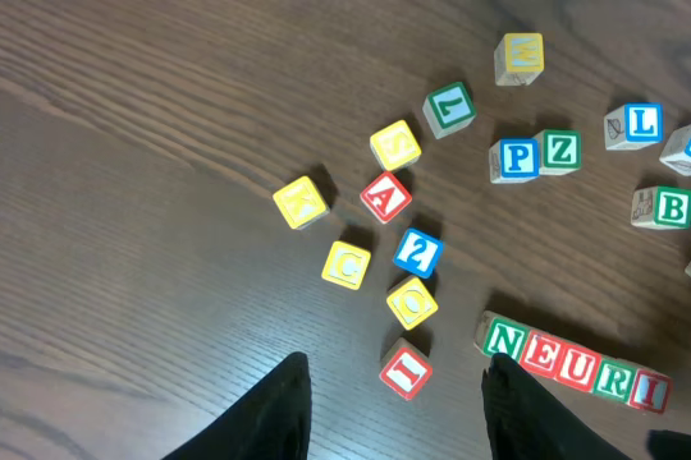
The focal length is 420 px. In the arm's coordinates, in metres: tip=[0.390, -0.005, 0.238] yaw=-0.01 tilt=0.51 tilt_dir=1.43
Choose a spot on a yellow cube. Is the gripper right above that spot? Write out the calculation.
Yellow cube: pixel (347, 262)
Spot straight below the gripper: (371, 287)
Error right in the image ≈ -0.018 m
Error up in the image ≈ 0.022 m
Image right, in the arm's axes = (cos(yaw), sin(yaw)) = (cos(-0.01), sin(-0.01)) = (1.000, -0.010)
Image up, in the arm's axes = (-sin(yaw), cos(yaw)) = (0.010, 1.000)
Move = error right · image right + error up · image up = -0.018 · (1.000, -0.010) + 0.022 · (0.010, 1.000) = (-0.018, 0.022) m
Target = tip + move = (0.390, -0.005) + (-0.018, 0.022) = (0.372, 0.017) m
Length of the move = √((-0.018)² + 0.022²) = 0.028 m
Lined up (within 0.02 m)? 0.028 ≥ 0.02, so no
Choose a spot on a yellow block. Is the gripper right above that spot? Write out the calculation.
Yellow block: pixel (298, 199)
Spot straight below the gripper: (371, 287)
Error right in the image ≈ -0.055 m
Error up in the image ≈ 0.067 m
Image right, in the arm's axes = (cos(yaw), sin(yaw)) = (cos(-0.01), sin(-0.01)) = (1.000, -0.010)
Image up, in the arm's axes = (-sin(yaw), cos(yaw)) = (0.010, 1.000)
Move = error right · image right + error up · image up = -0.055 · (1.000, -0.010) + 0.067 · (0.010, 1.000) = (-0.054, 0.068) m
Target = tip + move = (0.390, -0.005) + (-0.054, 0.068) = (0.336, 0.063) m
Length of the move = √((-0.054)² + 0.068²) = 0.087 m
Lined up (within 0.02 m)? 0.087 ≥ 0.02, so no
